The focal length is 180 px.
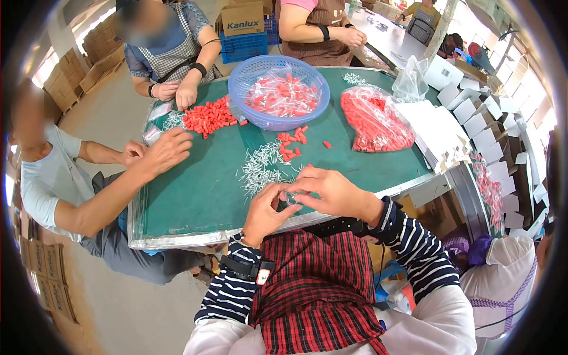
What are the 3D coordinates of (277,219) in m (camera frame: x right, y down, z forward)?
(-0.013, 0.093, 0.342)

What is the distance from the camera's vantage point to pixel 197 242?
358 millimetres

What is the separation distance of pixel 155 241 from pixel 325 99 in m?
0.582

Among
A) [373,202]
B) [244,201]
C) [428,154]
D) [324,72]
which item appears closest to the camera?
[373,202]

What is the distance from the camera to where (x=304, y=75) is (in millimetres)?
522

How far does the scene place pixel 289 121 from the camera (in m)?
0.421

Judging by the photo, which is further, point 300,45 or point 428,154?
point 300,45

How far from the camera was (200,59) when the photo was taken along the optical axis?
525mm

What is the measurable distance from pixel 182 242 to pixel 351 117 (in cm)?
57.1

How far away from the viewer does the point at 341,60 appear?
0.752m

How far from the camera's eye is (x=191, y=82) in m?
0.501

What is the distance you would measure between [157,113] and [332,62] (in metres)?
0.804

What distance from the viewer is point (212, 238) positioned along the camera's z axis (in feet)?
1.196

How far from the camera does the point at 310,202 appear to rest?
30.1cm

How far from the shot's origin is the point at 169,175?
42.7cm

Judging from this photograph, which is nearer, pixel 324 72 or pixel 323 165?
pixel 323 165

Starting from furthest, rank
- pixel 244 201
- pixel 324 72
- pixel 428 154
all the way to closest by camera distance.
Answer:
1. pixel 324 72
2. pixel 428 154
3. pixel 244 201

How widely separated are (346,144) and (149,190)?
577 millimetres

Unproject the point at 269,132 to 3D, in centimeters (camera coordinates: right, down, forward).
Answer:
(-4.1, -10.7, 50.4)

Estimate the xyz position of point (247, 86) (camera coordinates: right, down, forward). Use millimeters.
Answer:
(-116, -265, 520)

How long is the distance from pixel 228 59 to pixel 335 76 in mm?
1790

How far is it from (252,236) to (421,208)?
4.726 feet

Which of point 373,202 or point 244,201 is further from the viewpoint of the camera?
point 244,201
